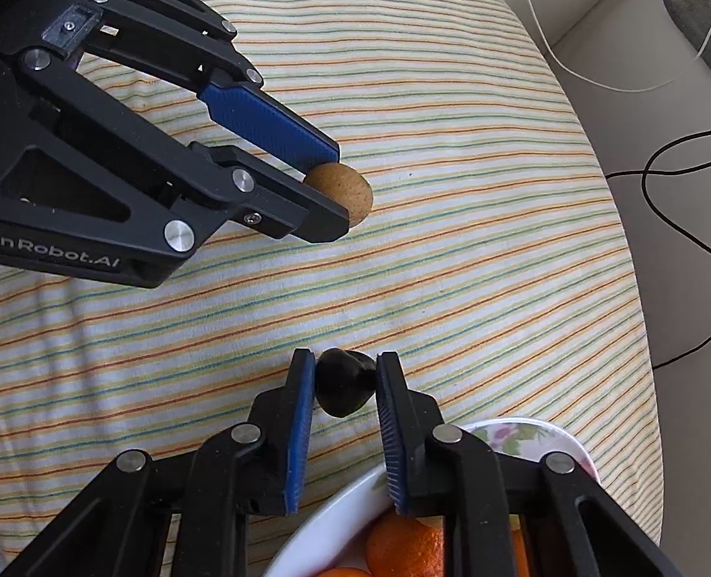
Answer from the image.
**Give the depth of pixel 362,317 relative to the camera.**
15.5cm

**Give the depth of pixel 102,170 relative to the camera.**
5.8cm

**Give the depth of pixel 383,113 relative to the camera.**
18.1cm

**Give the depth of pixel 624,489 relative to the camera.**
18.5cm

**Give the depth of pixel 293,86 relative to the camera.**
16.7cm

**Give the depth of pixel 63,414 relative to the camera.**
10.6cm

